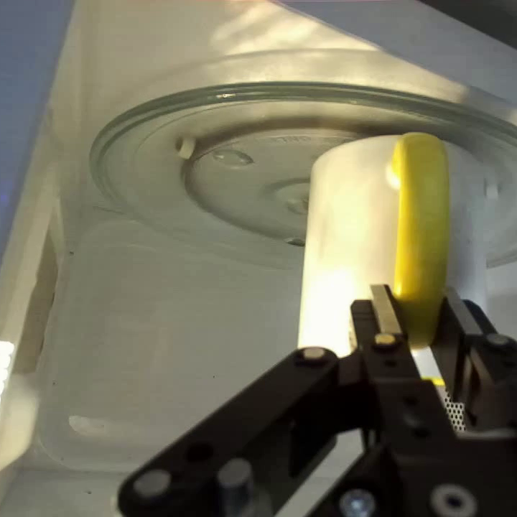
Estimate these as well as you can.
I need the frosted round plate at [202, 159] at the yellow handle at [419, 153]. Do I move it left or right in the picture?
right
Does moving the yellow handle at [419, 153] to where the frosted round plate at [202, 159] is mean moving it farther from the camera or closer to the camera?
farther
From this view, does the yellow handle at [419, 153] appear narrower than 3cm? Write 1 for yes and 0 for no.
1
